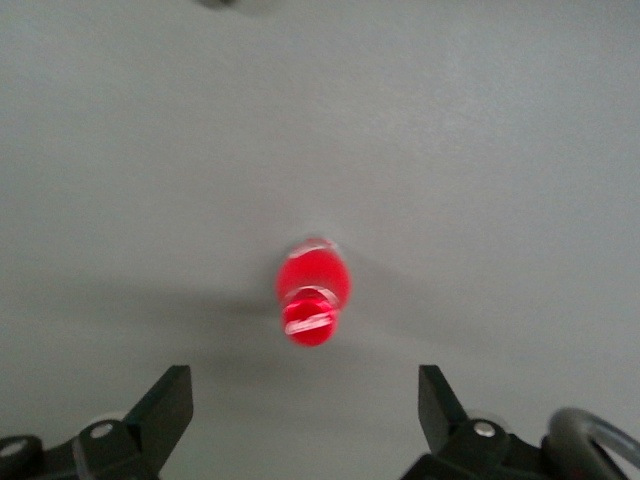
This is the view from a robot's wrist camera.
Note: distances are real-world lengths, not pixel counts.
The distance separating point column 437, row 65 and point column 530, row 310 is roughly 25.8 centimeters.
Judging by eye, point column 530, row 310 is 38.9 centimeters from the camera.
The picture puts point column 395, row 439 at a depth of 39.9 centimeters.
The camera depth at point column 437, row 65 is 35.6 centimeters.
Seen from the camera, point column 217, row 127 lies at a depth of 35.4 centimeters.
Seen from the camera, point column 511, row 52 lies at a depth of 35.6 centimeters.
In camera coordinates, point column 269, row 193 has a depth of 36.3 centimeters.
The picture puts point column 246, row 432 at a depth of 39.2 centimeters.
